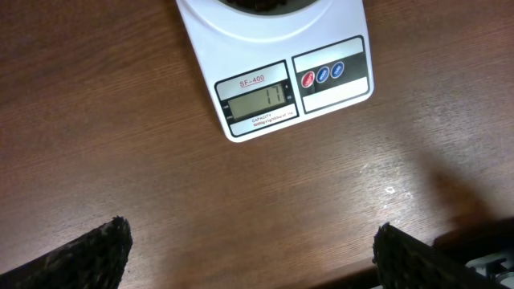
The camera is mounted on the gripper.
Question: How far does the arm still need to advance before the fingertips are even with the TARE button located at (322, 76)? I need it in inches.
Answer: Around 6.9 inches to go.

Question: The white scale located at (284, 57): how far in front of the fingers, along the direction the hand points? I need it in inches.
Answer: Something like 6.8 inches.

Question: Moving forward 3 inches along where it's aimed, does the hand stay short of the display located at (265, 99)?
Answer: Yes

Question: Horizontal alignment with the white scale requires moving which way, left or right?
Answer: Right, as far as I can tell.

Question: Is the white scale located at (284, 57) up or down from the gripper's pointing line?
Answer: In the gripper's frame, the vertical direction toward the white scale located at (284, 57) is up.

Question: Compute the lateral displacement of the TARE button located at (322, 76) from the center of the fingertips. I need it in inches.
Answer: 2.4 inches right, approximately.

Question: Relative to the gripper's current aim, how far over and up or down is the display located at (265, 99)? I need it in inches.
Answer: 0.3 inches right and 0.1 inches up should do it.

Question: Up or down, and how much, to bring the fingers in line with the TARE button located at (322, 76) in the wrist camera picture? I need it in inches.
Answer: A correction of 0.9 inches up.

